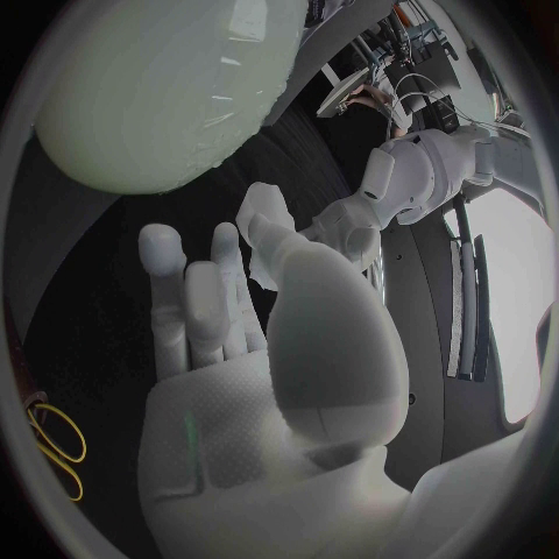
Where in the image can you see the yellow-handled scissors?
(52,447)

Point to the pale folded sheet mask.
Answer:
[270, 202]

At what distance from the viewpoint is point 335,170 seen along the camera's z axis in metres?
2.07

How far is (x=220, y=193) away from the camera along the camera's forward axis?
2.212 ft

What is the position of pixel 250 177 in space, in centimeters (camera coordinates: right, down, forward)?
(-14.0, -47.3, 83.8)

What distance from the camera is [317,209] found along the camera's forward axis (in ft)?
4.41

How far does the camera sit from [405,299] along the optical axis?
51.79 inches

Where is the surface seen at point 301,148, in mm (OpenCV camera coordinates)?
(269, -1080, 1399)

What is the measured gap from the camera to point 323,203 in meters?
1.46

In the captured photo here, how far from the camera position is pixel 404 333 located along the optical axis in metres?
1.16

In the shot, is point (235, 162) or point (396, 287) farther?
point (396, 287)

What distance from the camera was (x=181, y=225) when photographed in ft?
1.71

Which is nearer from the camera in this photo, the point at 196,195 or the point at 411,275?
the point at 196,195

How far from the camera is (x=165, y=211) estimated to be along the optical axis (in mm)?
484

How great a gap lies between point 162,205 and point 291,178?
0.97 m

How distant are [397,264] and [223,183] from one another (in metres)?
2.04

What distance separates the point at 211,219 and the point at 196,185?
0.474ft

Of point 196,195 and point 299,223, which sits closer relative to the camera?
point 196,195

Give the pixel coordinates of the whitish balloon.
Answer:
(162,94)

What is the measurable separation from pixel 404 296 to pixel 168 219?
2005 millimetres
